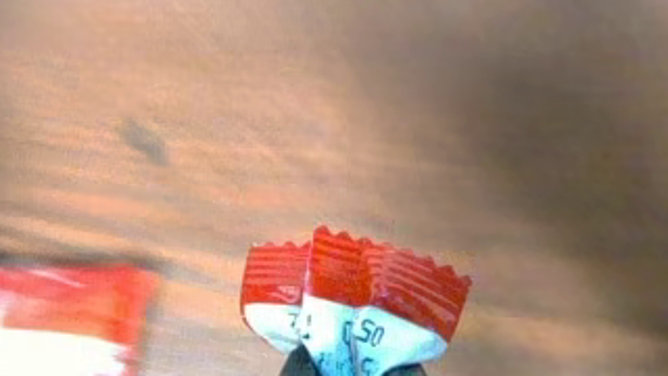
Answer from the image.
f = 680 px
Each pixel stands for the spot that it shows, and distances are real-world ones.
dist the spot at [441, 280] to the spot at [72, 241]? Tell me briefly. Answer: About 24.4 centimeters apart.
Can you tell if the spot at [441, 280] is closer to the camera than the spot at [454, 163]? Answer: yes
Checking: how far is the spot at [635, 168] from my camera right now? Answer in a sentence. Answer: The camera is 30.8 centimeters from the spot at [635, 168].
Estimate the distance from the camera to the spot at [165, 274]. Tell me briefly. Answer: 29.6 centimeters, roughly.
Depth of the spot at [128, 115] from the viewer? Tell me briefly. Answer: Depth: 31.1 centimeters.
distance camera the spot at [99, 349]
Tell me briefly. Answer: Somewhere near 27.0 centimeters.
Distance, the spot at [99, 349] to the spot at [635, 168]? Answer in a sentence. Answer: It's about 24.4 centimeters.
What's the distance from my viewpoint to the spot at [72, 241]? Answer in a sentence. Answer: The spot at [72, 241] sits about 29.8 centimeters away.
